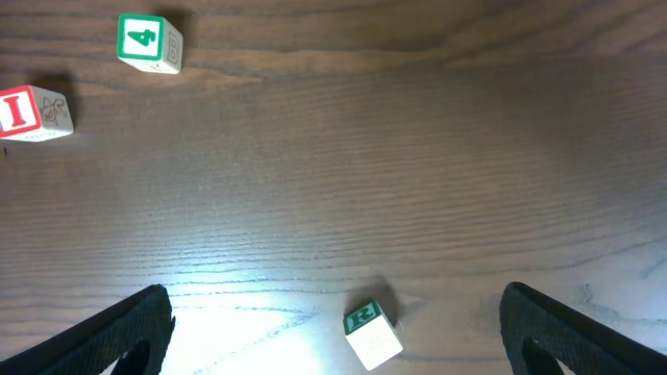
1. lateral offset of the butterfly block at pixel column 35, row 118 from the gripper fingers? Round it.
Roughly 19 cm left for the butterfly block at pixel column 35, row 118.
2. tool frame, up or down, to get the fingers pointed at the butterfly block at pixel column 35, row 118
In gripper coordinates, pointing straight at the butterfly block at pixel column 35, row 118 requires the gripper to move up.
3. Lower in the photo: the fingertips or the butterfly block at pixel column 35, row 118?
The fingertips are lower in the photo.
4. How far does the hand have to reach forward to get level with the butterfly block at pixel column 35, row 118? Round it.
Looks like 14 cm.
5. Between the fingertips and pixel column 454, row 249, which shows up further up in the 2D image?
In the 2D image, pixel column 454, row 249 appears further up.
